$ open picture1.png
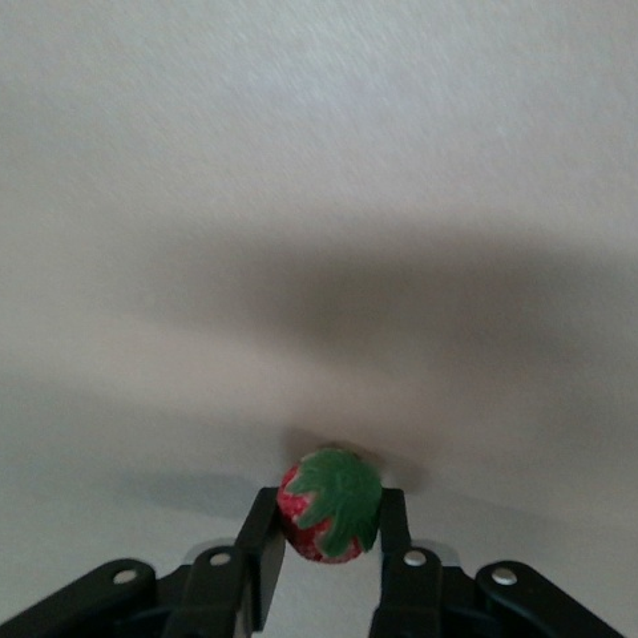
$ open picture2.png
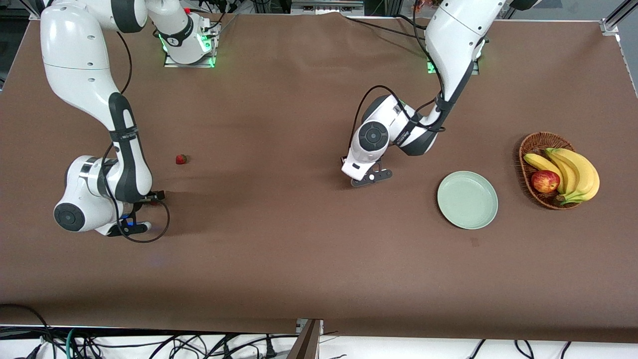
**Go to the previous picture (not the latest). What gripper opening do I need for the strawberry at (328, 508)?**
1.1in

